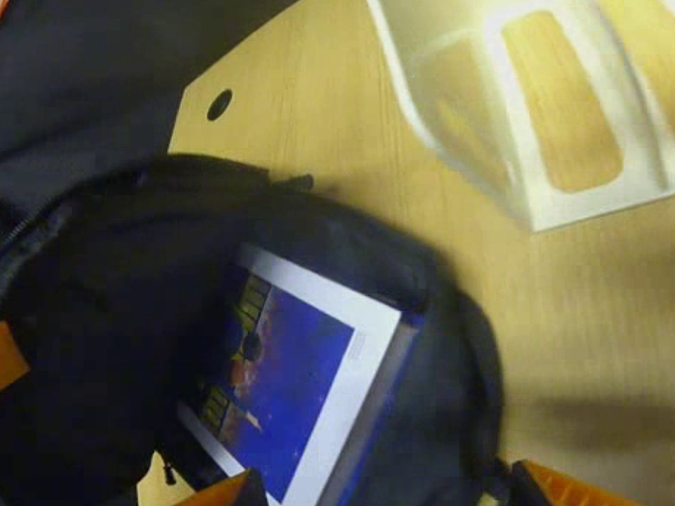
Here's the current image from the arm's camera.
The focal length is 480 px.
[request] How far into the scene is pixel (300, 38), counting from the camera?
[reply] Roughly 51.5 cm.
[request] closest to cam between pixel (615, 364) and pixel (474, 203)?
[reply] Pixel (615, 364).
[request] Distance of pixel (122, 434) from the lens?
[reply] Roughly 28.6 cm.
